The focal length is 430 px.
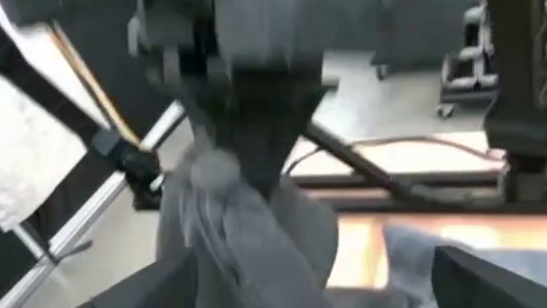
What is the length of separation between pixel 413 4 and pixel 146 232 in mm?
2259

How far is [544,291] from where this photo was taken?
77 mm

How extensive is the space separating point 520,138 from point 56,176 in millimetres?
2305

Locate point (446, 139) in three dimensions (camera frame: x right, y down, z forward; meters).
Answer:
(0.281, -0.022, 0.713)

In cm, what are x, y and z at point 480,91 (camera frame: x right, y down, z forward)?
(97.4, -28.9, 207.1)

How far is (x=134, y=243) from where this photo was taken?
7.109 ft

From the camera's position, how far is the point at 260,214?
0.14 meters

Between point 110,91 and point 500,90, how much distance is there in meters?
2.69

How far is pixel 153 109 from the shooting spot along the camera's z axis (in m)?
3.12

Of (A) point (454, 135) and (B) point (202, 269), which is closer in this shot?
(B) point (202, 269)

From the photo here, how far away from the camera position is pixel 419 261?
1.569 feet

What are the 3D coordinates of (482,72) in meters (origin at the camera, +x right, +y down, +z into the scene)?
(0.985, -0.379, 2.088)

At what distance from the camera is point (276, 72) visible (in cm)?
15.3

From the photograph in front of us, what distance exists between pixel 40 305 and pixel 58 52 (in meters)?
1.37

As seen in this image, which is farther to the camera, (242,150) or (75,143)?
(75,143)

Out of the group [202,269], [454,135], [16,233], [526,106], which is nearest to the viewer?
[202,269]

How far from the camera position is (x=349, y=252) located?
58.2 cm

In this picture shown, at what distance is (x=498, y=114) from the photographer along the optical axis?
0.48 metres

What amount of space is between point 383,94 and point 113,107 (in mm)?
1688

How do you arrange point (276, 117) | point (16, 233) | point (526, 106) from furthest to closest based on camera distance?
point (16, 233) > point (526, 106) > point (276, 117)

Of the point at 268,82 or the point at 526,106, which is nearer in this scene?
the point at 268,82

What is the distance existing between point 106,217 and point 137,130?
0.75m

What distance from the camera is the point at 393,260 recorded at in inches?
20.11
